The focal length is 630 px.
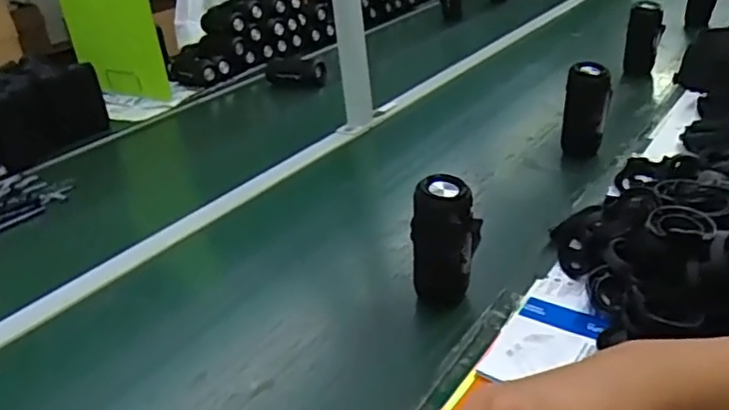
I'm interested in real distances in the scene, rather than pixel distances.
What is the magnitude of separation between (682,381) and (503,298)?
39.7cm

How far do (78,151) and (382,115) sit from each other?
0.711 m

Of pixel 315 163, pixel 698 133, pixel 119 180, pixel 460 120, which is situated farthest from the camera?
pixel 119 180

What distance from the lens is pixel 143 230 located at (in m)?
1.624

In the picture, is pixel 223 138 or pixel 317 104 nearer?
pixel 317 104

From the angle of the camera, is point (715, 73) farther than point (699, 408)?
Yes

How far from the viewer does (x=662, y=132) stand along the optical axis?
41.97 inches

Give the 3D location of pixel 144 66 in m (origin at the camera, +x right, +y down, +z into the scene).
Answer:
(-0.561, -0.352, 1.604)

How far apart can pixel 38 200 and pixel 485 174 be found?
819 mm

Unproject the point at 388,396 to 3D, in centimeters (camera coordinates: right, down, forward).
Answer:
(2.3, 18.3, 60.4)

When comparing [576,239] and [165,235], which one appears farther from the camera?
[165,235]

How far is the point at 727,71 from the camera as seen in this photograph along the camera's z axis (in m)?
1.089

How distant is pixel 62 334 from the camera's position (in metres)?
0.809

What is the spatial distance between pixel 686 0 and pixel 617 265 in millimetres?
1200

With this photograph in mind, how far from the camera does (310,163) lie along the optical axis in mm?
1178

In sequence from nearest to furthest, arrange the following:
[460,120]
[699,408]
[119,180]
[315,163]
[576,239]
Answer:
[699,408], [576,239], [315,163], [460,120], [119,180]

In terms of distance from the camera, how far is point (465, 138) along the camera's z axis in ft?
4.152

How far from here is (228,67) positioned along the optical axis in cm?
177.8

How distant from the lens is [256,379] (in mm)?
681

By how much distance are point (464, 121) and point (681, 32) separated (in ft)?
2.374

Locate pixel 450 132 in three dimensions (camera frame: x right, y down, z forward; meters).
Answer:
(0.177, -0.148, 1.286)

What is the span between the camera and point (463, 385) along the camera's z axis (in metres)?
0.606

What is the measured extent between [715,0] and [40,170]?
5.543ft
